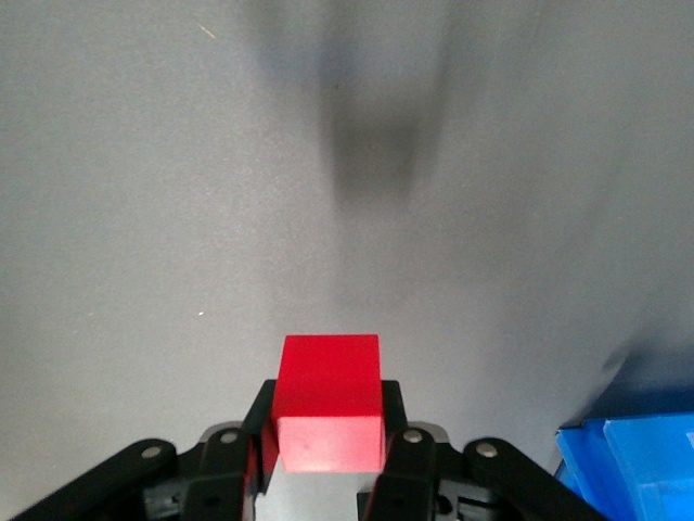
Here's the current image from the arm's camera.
Input: Estimate how far from the lens pixel (x=563, y=490) is. In inches, please.
Output: 3.7
Input: Which one is closer up, the blue bin at (x=633, y=460) or the red cube at (x=329, y=402)?
Output: red cube
Input: Depth-wise, pixel (x=363, y=455) or pixel (x=677, y=161): which comes first?
Output: pixel (x=363, y=455)
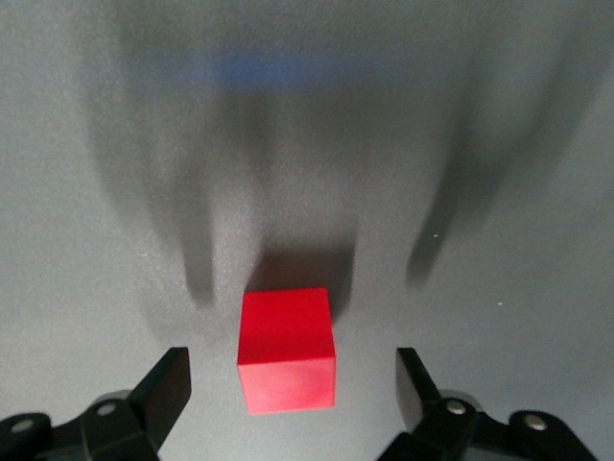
Input: Estimate how far from the lens the red cube at (x=286, y=351) is. In inches, please.
Output: 5.3
Input: Which one is closer up, pixel (x=229, y=48) or pixel (x=328, y=293)?
Output: pixel (x=229, y=48)
Input: Depth-wise, pixel (x=250, y=240) or pixel (x=15, y=59): which comes first?
Output: pixel (x=15, y=59)
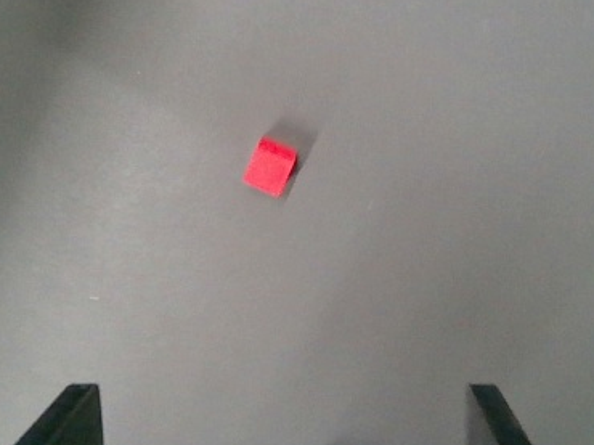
Input: Estimate how far from the lens the red cube at (x=272, y=164) is. In inches, please.
Output: 22.1
